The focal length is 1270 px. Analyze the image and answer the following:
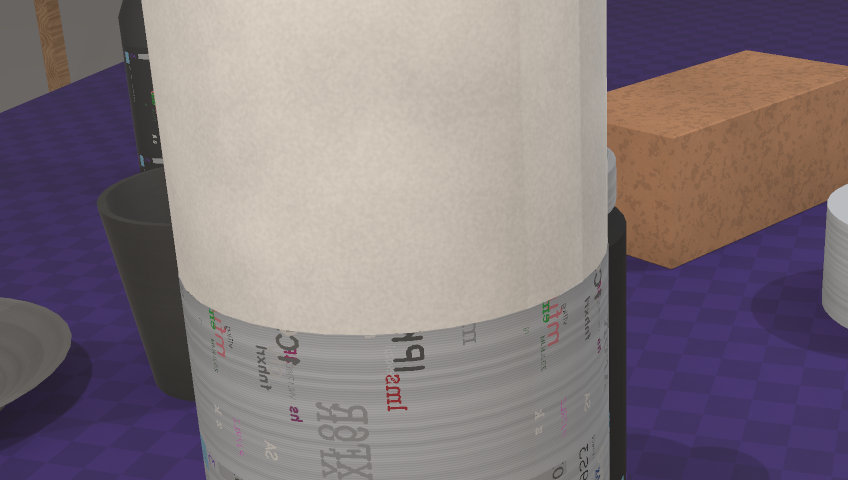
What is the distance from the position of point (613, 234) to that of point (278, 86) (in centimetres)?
14.4

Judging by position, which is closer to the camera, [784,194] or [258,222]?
[258,222]

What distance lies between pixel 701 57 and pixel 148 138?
0.494 meters

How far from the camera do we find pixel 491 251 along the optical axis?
221 millimetres

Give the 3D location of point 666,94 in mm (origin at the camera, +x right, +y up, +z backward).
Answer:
(131, 79, -688)

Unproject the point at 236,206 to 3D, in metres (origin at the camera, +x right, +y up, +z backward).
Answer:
(-0.033, 0.006, -0.222)

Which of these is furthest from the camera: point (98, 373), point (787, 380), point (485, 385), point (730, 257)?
point (730, 257)

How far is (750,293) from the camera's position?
1.990 feet

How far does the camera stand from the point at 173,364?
0.529m

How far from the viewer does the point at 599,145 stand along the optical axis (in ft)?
0.782

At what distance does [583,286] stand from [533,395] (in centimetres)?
2.3

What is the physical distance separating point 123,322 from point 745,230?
0.324m

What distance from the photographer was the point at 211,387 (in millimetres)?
246

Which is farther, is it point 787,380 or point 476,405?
point 787,380

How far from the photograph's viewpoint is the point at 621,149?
0.642 metres

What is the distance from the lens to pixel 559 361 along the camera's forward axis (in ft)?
0.780

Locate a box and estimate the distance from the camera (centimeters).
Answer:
(725, 151), 64.4 centimeters

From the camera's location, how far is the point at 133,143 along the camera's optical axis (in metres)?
0.913
